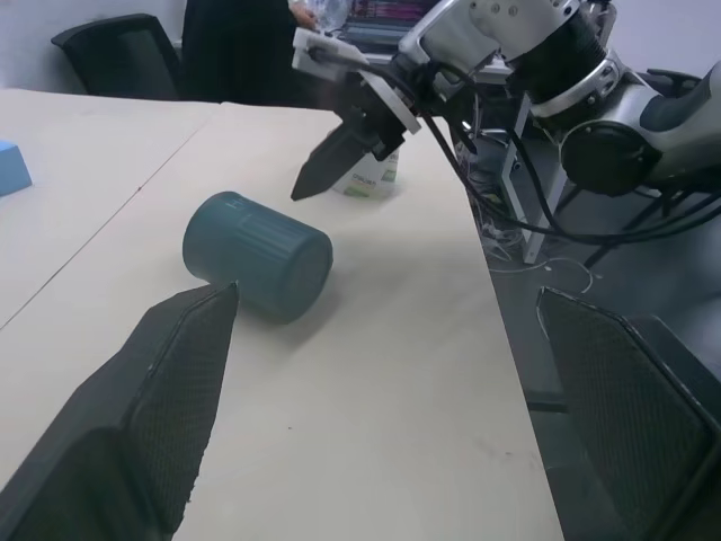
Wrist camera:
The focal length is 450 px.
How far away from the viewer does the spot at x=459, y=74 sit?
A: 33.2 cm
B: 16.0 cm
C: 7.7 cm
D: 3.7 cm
A
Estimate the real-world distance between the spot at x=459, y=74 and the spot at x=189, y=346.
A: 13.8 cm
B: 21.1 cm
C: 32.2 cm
C
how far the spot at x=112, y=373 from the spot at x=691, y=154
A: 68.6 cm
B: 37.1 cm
B
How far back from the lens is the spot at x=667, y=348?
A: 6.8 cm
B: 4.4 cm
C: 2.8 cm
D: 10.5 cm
A
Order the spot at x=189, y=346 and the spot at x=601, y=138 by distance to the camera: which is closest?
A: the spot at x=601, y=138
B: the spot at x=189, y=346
B
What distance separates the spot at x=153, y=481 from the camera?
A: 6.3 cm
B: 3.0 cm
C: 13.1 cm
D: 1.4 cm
A
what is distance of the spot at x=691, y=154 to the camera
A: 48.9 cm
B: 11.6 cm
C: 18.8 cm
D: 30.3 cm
D
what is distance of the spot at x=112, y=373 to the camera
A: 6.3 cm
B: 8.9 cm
A
